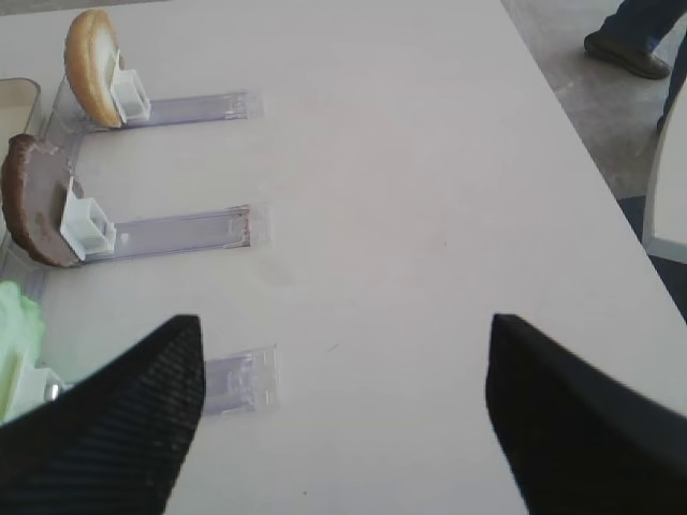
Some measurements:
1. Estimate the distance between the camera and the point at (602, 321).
351 mm
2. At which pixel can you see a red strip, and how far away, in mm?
Not found
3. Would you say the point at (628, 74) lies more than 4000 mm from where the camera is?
No
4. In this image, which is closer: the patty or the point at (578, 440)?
The point at (578, 440)
